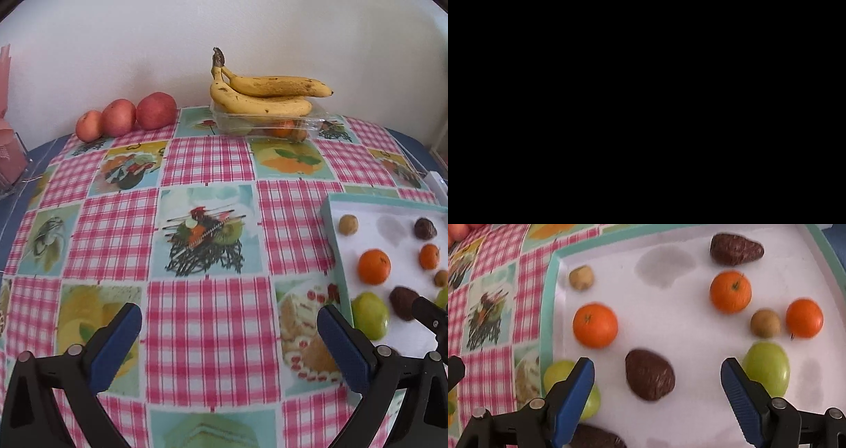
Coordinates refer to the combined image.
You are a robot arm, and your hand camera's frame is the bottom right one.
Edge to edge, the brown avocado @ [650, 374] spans 0.037 m.
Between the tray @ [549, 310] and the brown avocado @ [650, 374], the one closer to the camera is the brown avocado.
